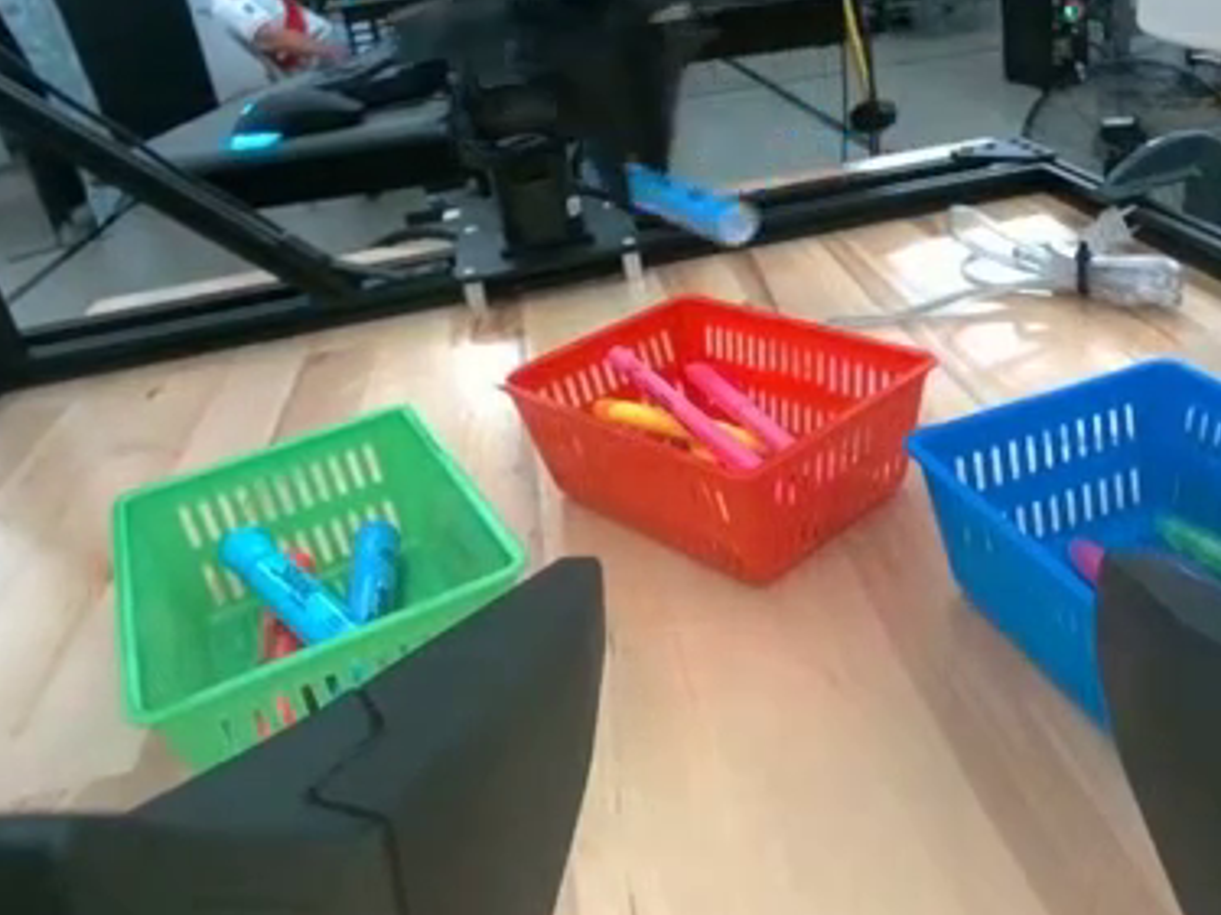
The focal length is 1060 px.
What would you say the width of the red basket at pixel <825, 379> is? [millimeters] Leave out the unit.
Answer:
169
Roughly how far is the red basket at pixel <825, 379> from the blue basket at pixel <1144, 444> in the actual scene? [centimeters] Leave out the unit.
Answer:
13.5
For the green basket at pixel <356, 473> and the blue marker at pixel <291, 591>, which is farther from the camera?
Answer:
green basket
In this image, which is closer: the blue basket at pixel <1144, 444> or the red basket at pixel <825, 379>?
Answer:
blue basket
